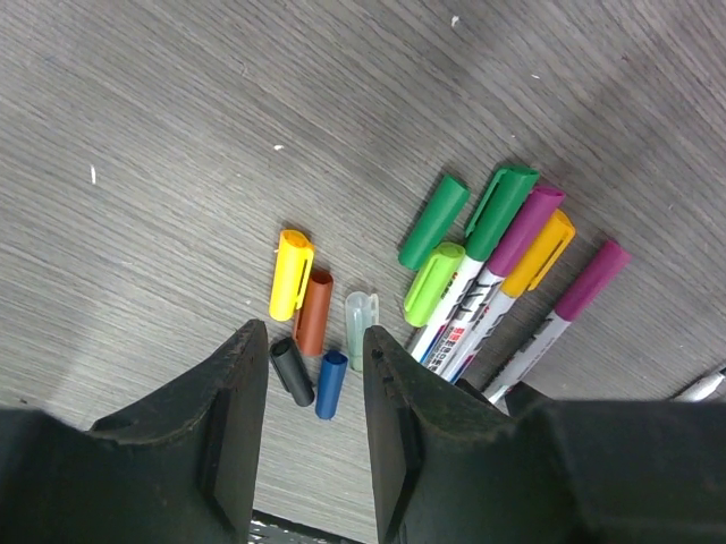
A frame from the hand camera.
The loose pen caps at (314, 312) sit 21.5 cm from the camera.
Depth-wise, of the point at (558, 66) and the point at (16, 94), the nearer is the point at (16, 94).
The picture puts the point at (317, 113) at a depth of 17.4 cm.
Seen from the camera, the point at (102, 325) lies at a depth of 21.4 cm.
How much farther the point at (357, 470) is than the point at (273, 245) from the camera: 10.4 cm.
